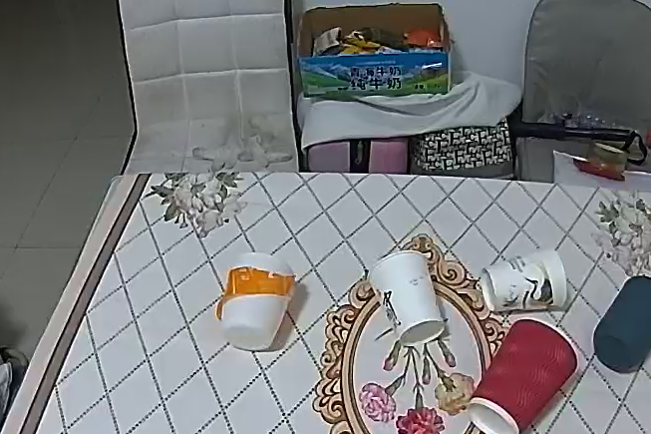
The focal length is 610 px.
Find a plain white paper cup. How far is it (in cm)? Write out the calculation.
Pixel: (408, 296)
Edges: (391, 253), (427, 343)
Apparent span = √((427 − 391)² + (343 − 253)²) = 97 px
Physical span ≈ 10.5 cm
Distance = focal length × physical span / apparent span = 610 × 10.5 / 97 = 66.0 cm
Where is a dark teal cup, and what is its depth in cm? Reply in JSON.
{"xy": [632, 322], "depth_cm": 58.8}
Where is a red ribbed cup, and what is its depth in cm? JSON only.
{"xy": [522, 376], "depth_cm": 55.0}
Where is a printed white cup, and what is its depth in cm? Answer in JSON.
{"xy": [525, 278], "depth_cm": 64.0}
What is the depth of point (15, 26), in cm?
307.9
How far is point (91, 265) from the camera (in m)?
0.767
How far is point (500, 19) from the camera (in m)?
1.311
